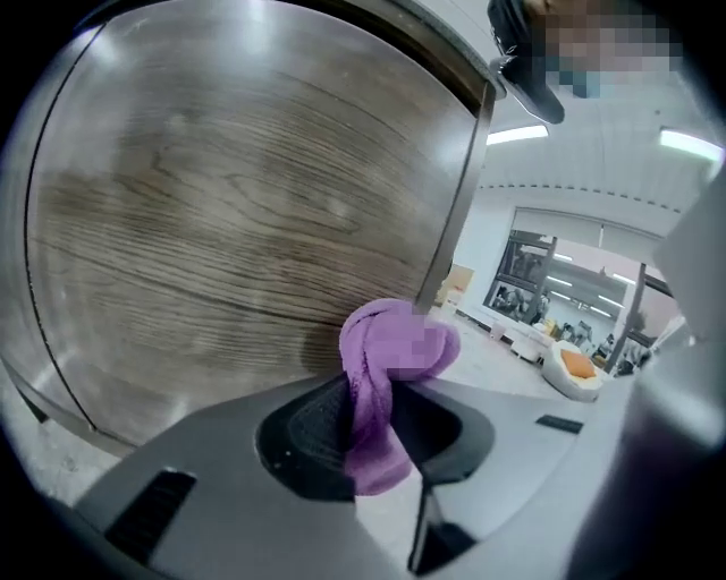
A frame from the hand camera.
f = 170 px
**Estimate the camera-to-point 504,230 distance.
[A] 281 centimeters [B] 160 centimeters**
[A]

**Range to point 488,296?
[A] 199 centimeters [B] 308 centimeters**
[B]

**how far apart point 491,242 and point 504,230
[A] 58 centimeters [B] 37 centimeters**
[B]

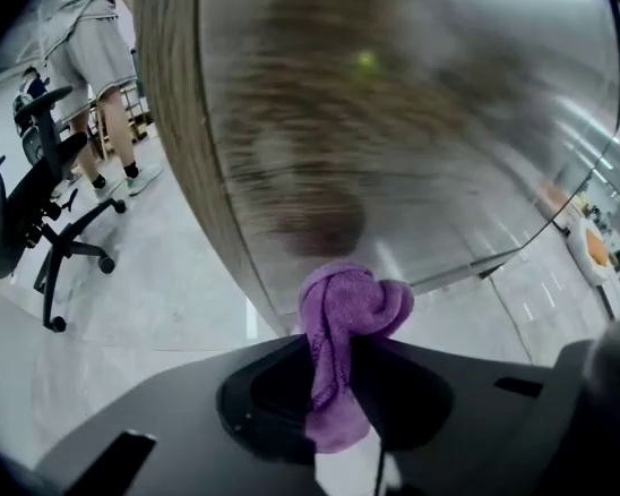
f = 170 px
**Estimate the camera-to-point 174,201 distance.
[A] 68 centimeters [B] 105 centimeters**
[A]

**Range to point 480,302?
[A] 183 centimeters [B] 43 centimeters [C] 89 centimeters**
[B]

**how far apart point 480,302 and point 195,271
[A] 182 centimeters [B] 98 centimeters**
[B]

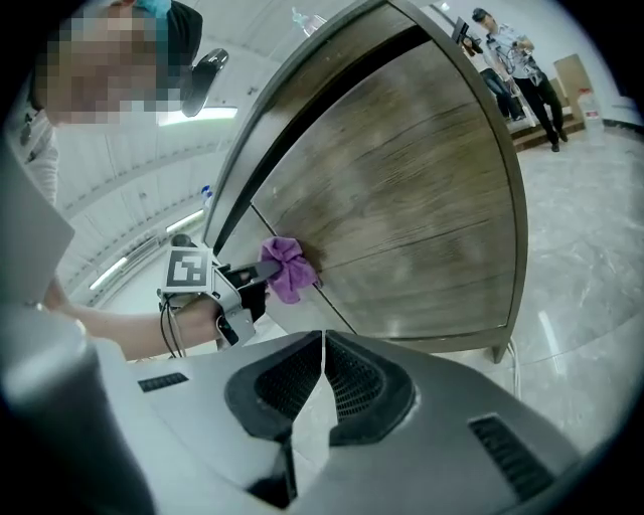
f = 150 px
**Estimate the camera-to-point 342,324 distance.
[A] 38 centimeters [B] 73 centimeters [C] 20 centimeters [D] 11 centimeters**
[A]

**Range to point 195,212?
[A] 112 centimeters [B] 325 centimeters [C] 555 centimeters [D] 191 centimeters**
[B]

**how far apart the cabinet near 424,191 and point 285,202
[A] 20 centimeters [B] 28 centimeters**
[A]

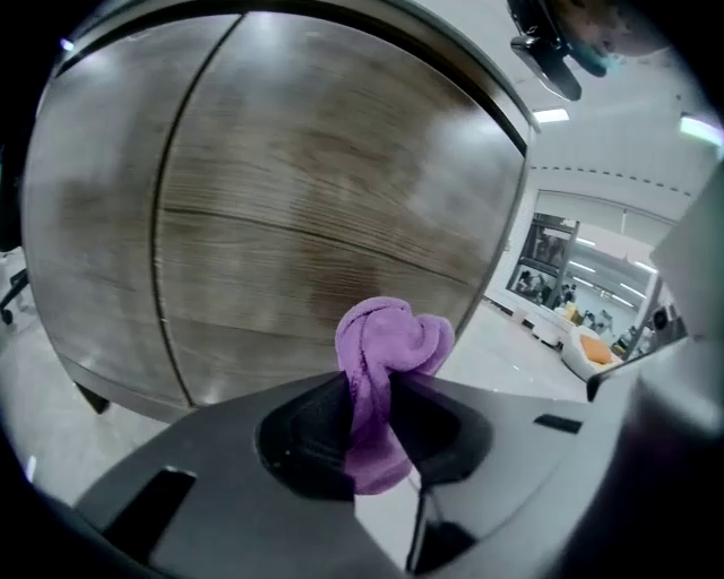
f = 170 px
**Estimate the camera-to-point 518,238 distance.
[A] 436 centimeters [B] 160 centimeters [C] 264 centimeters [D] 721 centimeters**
[C]

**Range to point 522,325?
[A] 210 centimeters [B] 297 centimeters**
[A]

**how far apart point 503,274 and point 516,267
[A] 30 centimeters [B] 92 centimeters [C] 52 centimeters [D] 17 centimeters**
[A]

